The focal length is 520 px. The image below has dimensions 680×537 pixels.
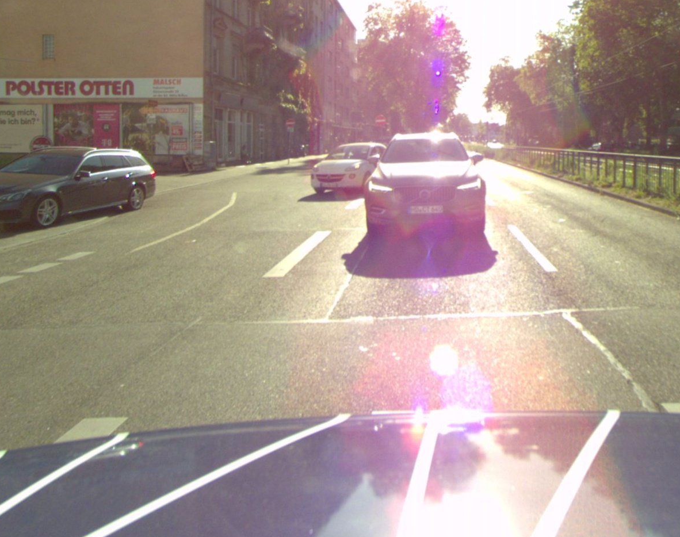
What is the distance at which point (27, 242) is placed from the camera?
34.9 feet

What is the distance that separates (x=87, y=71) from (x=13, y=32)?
4.55 m

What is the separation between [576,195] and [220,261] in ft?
31.8

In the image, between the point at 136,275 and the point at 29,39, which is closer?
the point at 136,275

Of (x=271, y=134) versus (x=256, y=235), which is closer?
(x=256, y=235)

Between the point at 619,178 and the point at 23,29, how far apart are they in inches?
1184

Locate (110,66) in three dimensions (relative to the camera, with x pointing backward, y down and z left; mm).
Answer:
(-27712, -10366, 11538)

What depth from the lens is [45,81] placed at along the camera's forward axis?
28830 mm

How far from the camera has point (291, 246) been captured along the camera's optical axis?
880cm

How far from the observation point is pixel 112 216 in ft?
45.2

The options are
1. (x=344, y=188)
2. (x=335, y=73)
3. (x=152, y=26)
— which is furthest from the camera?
(x=335, y=73)

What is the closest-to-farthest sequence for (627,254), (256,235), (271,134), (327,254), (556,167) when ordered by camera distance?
(627,254) < (327,254) < (256,235) < (556,167) < (271,134)

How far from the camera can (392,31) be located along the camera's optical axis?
6470cm

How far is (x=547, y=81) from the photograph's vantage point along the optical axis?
66.9 meters

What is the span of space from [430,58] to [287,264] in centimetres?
6085

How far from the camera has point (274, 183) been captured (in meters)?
21.2

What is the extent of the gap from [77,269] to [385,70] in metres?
54.8

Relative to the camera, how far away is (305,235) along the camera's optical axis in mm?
9640

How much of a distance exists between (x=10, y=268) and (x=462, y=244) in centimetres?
658

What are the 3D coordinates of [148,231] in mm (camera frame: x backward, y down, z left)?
(-11352, -820, 3677)

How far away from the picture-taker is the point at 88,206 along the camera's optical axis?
40.2 feet

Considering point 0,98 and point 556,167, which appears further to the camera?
point 0,98

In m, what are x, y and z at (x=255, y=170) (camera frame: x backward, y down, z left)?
(-28.67, -5.25, 4.35)
